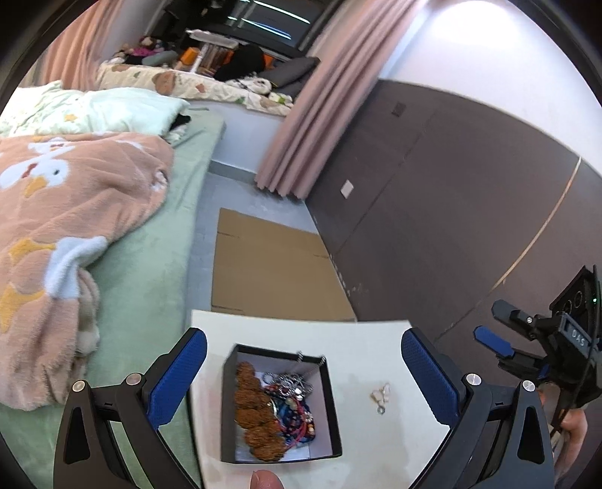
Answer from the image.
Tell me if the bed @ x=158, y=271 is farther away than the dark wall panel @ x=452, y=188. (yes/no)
No
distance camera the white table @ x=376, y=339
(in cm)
39.7 cm
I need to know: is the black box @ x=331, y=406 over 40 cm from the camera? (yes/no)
No
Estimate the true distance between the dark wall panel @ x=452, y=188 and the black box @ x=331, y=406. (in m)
0.917 m
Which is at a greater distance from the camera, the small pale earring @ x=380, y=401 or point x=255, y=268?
Point x=255, y=268
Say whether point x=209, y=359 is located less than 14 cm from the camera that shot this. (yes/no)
No
